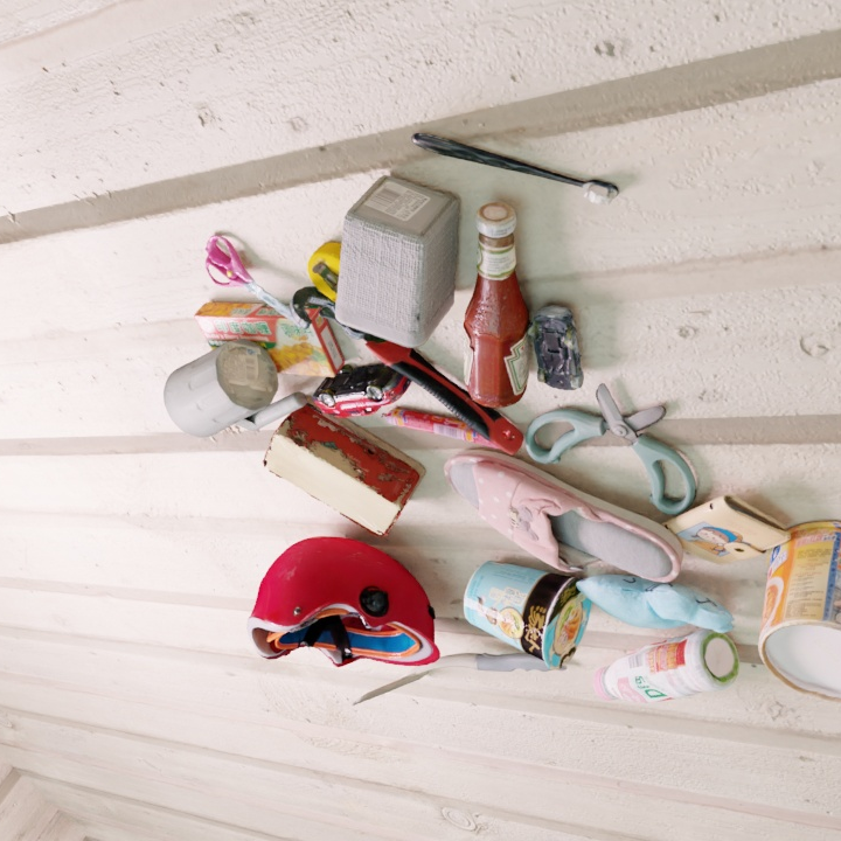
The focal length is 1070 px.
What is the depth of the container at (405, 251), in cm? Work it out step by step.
Edges: (398, 177), (398, 344)
Physical size ≈ 14.8 cm
Apparent size = 344 − 177 = 167 px
Depth = focal length × physical size / apparent size = 1070 × 14.8 / 167 = 94.8 cm
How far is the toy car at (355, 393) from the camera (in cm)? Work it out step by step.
Edges: (312, 395), (410, 384)
Physical size ≈ 10.3 cm
Apparent size = √((410 − 312)² + (395 − 384)²) = 99 px
Depth = focal length × physical size / apparent size = 1070 × 10.3 / 99 = 111.3 cm
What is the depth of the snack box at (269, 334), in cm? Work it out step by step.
Edges: (195, 319), (342, 355)
Physical size ≈ 16.2 cm
Apparent size = √((342 − 195)² + (355 − 319)²) = 151 px
Depth = focal length × physical size / apparent size = 1070 × 16.2 / 151 = 114.8 cm
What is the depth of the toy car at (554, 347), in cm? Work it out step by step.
Edges: (549, 303), (563, 390)
Physical size ≈ 8.0 cm
Apparent size = √((563 − 549)² + (390 − 303)²) = 88 px
Depth = focal length × physical size / apparent size = 1070 × 8.0 / 88 = 97.3 cm
